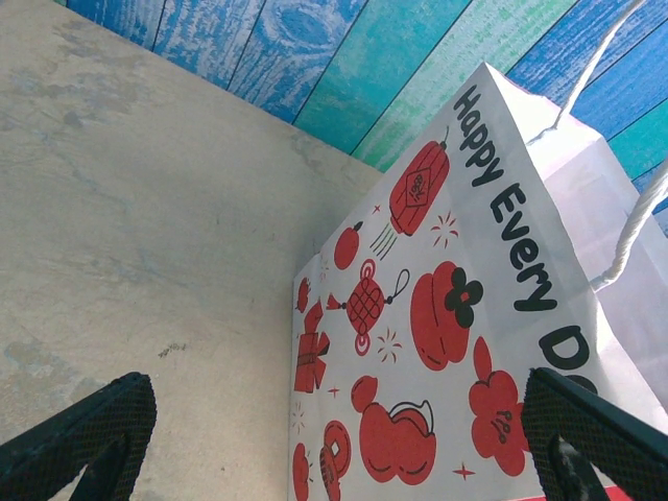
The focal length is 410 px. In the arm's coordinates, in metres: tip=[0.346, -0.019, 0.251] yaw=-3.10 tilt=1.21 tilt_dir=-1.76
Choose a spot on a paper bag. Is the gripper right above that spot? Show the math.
Paper bag: at (449, 346)
Spot straight below the gripper: below the picture
Error right in the picture ≈ 0.097 m
Error up in the picture ≈ 0.057 m
Picture right, in the arm's axes = (cos(yaw), sin(yaw)) = (cos(-3.10), sin(-3.10)) = (-0.999, -0.042)
Picture up, in the arm's axes = (-sin(yaw), cos(yaw)) = (0.042, -0.999)
Move = error right × picture right + error up × picture up = 0.097 × (-0.999, -0.042) + 0.057 × (0.042, -0.999) = (-0.095, -0.061) m
New position = tip + move = (0.346, -0.019) + (-0.095, -0.061) = (0.251, -0.080) m
Length of the move = √((-0.095)² + (-0.061)²) = 0.113 m
Lined up (within 0.02 m)? 0.113 ≥ 0.02, so no
